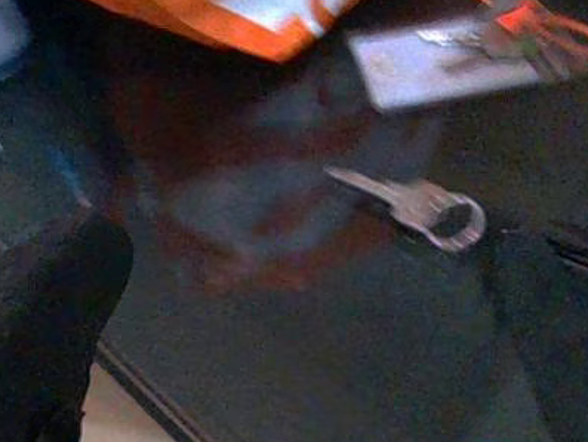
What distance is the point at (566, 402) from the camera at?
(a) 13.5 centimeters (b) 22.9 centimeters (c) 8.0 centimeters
c
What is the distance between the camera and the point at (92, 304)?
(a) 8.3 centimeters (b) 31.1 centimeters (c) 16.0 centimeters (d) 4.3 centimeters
a
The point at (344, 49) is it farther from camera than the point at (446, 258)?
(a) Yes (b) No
a
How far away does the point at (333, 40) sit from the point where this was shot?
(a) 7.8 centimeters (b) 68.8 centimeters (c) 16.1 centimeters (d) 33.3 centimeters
d
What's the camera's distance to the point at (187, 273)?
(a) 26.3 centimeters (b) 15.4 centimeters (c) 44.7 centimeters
a
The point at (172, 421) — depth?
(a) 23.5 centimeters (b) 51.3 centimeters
a
